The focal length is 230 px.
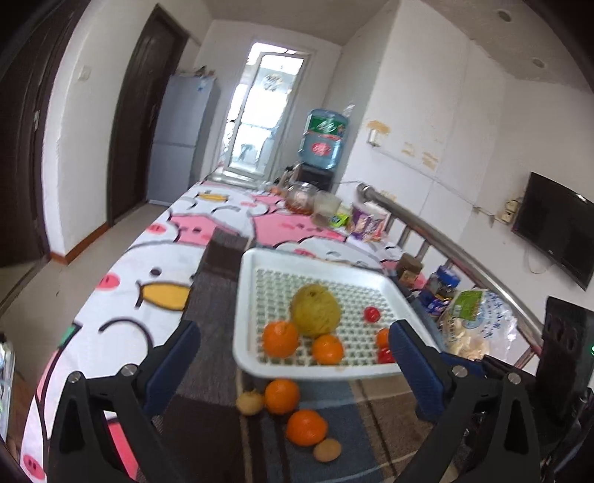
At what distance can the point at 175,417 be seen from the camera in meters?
0.156

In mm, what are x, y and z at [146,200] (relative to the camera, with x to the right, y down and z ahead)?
(-1675, -628, 2144)

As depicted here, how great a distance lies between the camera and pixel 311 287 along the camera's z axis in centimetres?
28.1

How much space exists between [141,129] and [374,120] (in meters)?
2.079

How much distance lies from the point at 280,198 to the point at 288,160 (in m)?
2.104

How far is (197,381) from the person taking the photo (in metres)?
0.201

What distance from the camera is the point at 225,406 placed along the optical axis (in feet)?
0.617

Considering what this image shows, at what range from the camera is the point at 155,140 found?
184.1 centimetres

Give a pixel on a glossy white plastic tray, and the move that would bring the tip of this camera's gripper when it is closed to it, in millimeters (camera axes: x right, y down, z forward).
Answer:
(244,297), offset (-66, 21, 169)

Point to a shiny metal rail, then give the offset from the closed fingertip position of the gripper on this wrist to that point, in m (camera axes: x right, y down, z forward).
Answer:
(445, 242), offset (0.512, -0.081, 0.515)

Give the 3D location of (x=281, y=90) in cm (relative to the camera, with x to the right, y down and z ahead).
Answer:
(-16.2, -227.2, 252.9)

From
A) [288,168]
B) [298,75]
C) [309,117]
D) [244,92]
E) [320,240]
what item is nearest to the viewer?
[320,240]

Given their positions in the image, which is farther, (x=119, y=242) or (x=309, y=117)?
(x=119, y=242)

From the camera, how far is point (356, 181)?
1.314 meters

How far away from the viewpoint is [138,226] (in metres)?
1.723

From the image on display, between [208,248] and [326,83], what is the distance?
9.484 ft

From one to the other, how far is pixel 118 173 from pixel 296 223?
1850mm

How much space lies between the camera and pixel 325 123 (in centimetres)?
123.2

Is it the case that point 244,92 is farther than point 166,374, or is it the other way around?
point 244,92
